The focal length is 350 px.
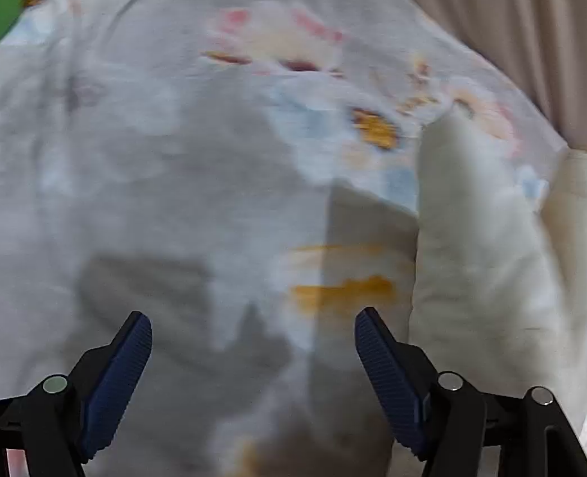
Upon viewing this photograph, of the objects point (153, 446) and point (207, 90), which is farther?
point (207, 90)

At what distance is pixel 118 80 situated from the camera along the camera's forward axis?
0.291 m

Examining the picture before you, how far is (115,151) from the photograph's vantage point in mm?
259

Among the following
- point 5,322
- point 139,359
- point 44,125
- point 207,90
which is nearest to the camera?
point 139,359

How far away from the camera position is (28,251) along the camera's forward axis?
200mm

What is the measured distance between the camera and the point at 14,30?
0.825 ft

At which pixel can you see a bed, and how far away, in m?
(140, 171), 0.262 m

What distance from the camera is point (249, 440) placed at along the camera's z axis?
213 mm

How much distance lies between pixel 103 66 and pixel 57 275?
22.7 centimetres

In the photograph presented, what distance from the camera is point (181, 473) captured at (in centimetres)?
18.6

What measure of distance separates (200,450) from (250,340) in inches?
3.53

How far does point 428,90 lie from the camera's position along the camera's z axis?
45.5 cm

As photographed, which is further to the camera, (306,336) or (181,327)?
(306,336)

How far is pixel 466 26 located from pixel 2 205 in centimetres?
72.8

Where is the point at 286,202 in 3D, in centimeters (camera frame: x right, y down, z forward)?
(-0.6, -3.2, 30.4)

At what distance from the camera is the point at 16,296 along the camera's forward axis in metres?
0.185

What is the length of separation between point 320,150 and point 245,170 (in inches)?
3.48

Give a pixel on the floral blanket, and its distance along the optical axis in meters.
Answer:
(151,126), 0.284 meters

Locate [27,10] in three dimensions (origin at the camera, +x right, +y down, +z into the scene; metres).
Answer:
(-0.321, -0.284, 0.263)
